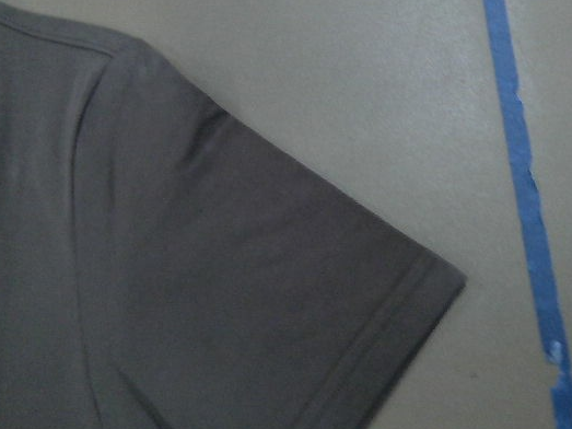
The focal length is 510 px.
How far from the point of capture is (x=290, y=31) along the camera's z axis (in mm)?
265

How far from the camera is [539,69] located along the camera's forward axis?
0.232 metres

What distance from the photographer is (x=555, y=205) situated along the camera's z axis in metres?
0.215

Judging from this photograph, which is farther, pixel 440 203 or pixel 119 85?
pixel 119 85

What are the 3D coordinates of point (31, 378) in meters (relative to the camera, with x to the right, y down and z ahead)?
(-0.121, 0.078, 0.245)

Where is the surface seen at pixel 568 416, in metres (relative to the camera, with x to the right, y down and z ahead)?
(0.111, 0.080, 0.195)

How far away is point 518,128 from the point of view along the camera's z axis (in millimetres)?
227

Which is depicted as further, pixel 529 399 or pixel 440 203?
pixel 440 203

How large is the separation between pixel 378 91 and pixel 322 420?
0.506 ft

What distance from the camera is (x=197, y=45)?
27.5 centimetres

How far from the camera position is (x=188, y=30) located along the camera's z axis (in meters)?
0.279

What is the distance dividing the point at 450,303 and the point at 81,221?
0.604 feet

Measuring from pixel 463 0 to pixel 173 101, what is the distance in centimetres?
15.6

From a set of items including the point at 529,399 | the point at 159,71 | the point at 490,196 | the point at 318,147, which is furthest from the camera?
the point at 159,71

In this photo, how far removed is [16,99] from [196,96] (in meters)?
0.108

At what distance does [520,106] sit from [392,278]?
0.326ft

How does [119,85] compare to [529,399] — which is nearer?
[529,399]

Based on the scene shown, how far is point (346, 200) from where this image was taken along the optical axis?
23.6 centimetres

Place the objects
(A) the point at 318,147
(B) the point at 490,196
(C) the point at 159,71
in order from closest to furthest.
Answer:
1. (B) the point at 490,196
2. (A) the point at 318,147
3. (C) the point at 159,71

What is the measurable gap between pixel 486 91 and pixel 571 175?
0.178 feet

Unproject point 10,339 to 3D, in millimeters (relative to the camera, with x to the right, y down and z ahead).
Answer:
(-135, 61, 252)

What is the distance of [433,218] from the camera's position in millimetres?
225

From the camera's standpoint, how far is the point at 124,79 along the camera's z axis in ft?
0.916
